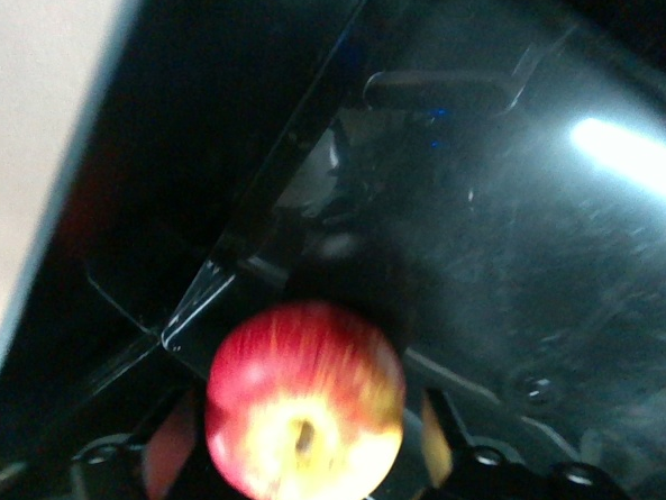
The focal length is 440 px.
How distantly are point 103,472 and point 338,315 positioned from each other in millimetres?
85

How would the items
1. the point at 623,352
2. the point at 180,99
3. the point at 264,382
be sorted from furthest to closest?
the point at 623,352, the point at 264,382, the point at 180,99

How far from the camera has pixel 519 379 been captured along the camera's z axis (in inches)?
7.18

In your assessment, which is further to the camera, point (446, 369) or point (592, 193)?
point (446, 369)

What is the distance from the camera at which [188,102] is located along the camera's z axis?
10.3 cm

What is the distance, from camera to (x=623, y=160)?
0.482 ft

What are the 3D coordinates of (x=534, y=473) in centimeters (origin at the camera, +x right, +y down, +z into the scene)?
(5.1, 5.7, 10.9)

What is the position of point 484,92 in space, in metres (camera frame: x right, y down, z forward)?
(0.053, -0.055, 0.151)

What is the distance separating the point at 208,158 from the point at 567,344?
153 millimetres

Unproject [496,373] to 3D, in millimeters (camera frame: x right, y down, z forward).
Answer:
(70, 53, 185)

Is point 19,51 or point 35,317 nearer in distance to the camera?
point 35,317

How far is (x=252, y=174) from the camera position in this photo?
0.589 feet

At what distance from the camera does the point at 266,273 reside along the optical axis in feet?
0.65

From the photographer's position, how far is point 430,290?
0.590ft

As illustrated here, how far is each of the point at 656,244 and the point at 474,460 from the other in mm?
107

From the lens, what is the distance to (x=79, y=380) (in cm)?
17.1

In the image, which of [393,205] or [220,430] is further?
[393,205]

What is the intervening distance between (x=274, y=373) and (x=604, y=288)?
0.13 meters

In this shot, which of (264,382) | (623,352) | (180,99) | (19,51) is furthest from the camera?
(19,51)

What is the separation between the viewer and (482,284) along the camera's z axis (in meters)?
0.17

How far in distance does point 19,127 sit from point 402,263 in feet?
0.63

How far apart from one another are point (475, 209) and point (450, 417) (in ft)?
0.25

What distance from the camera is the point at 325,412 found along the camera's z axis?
0.14m
